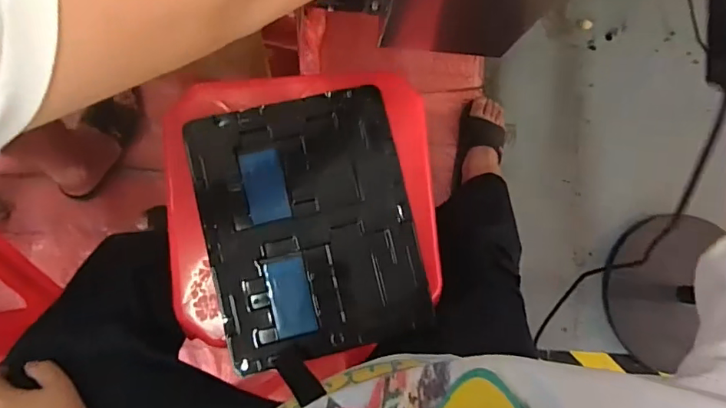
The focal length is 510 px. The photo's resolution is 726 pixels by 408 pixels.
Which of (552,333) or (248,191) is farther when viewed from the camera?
(552,333)

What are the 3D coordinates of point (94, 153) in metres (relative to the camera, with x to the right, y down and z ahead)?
(-0.504, -0.094, 0.958)

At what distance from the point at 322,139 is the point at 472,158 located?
54.7cm

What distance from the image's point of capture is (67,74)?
0.590ft

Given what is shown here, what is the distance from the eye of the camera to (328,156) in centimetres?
56.8

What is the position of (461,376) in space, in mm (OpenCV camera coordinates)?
(63, 110, 326)

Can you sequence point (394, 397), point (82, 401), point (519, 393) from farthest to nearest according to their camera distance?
1. point (82, 401)
2. point (394, 397)
3. point (519, 393)

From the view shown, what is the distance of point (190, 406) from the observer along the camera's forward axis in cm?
51.5

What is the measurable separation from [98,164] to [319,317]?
65.1 centimetres

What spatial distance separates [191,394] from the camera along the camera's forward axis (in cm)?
52.8

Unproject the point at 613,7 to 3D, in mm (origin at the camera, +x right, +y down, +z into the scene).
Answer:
(573, -450, 1168)

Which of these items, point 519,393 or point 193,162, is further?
point 193,162

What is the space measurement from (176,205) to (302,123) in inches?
6.57

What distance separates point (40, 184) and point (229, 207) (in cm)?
63.1

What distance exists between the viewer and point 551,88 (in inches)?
44.87

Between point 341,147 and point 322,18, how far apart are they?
54.2 centimetres

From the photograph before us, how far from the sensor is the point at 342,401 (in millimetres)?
391

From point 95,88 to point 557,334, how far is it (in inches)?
43.32

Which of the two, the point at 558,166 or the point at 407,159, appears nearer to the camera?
the point at 407,159

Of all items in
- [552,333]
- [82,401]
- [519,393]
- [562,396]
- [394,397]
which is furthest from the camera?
[552,333]

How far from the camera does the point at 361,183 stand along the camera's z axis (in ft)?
1.869

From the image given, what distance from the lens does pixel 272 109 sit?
55.4 cm

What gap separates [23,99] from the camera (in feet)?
0.581
